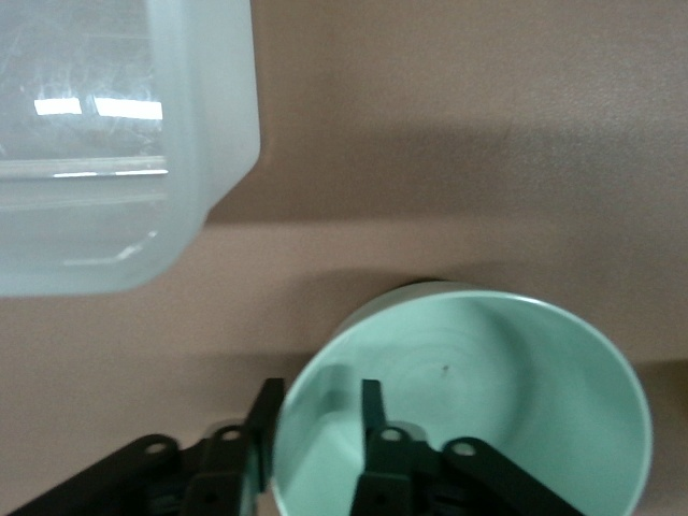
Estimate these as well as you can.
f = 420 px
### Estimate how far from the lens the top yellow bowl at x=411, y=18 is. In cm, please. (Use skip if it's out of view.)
skip

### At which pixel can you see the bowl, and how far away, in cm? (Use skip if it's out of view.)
x=484, y=398, 16.9 centimeters

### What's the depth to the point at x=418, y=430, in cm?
14.4 centimeters

